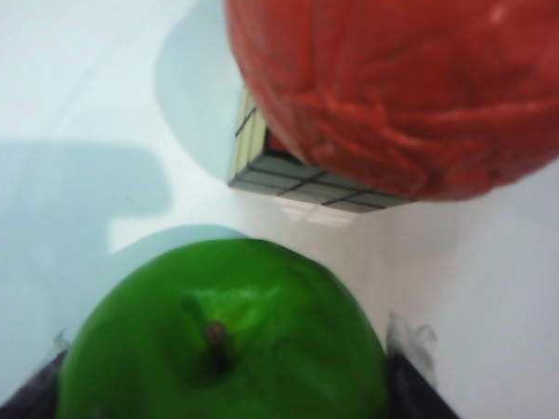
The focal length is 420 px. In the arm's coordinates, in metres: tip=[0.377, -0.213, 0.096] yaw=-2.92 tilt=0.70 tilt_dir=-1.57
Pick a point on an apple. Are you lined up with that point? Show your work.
Apple: pixel (228, 329)
Where the gripper would land if lowered straight down: (226, 369)
Error right in the image: about 0.000 m
Error up in the image: about 0.009 m
Image right, in the arm's axes = (cos(yaw), sin(yaw)) = (cos(-2.92), sin(-2.92)) = (-0.976, -0.220)
Image up, in the arm's axes = (-sin(yaw), cos(yaw)) = (0.220, -0.976)
Move = error right * image right + error up * image up = 0.000 * (-0.976, -0.220) + 0.009 * (0.220, -0.976) = (0.002, -0.009) m
New position = tip + move = (0.377, -0.213) + (0.002, -0.009) = (0.379, -0.222) m
Distance to move = sqrt(0.002^2 + (-0.009)^2) = 0.009 m
Lined up (within 0.02 m)? 0.009 < 0.02, so yes
